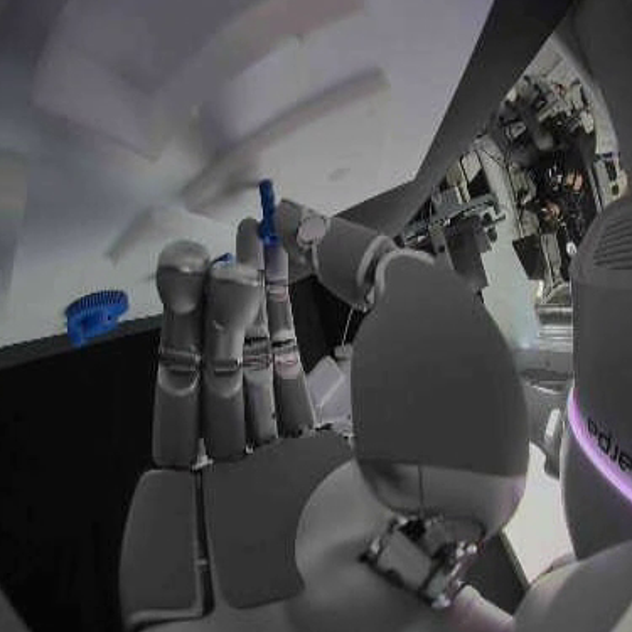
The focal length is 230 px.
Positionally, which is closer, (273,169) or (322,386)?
(273,169)

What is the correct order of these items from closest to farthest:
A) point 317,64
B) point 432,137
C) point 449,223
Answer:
point 317,64
point 432,137
point 449,223

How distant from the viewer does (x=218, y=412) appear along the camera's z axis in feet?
0.260

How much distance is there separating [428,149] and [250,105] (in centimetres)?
16.8

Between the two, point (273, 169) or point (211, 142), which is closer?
point (211, 142)

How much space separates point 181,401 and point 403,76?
145 millimetres

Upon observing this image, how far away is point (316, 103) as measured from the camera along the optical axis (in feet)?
0.263

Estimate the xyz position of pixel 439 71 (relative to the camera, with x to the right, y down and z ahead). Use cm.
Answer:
(6.1, -9.6, 7.6)

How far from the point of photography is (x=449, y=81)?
0.277 feet

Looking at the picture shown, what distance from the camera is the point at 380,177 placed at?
18.8 cm

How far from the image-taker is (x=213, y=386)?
7.9 cm

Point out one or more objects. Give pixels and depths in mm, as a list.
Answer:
- small blue peg [268, 213]: 111 mm

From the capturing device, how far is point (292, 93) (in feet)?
0.235

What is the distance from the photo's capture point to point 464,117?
0.125 m

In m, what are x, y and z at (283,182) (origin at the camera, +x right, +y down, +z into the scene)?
(-0.020, -0.065, 0.128)

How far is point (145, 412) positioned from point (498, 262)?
3928 millimetres

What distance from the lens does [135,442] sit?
0.539m
